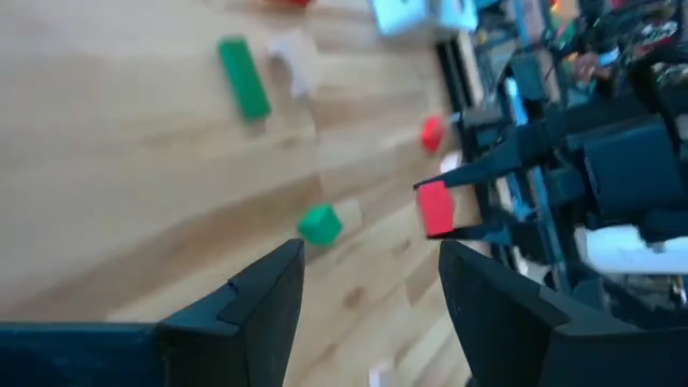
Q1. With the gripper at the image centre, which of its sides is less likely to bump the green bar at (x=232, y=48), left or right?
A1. Right

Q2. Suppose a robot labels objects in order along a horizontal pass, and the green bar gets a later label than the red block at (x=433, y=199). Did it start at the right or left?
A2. Right

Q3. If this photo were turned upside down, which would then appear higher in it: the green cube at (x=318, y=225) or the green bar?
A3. The green cube

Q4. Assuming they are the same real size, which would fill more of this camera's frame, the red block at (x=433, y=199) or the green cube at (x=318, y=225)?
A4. The red block

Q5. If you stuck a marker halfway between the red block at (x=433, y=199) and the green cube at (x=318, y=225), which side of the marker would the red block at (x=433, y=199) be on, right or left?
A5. Right

